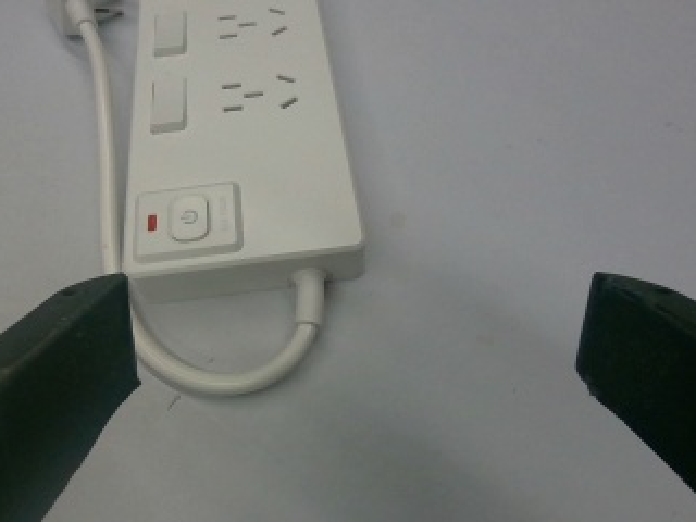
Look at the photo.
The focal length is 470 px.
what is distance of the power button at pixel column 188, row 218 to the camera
Approx. 169 millimeters
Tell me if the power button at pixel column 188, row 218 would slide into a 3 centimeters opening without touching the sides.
Yes
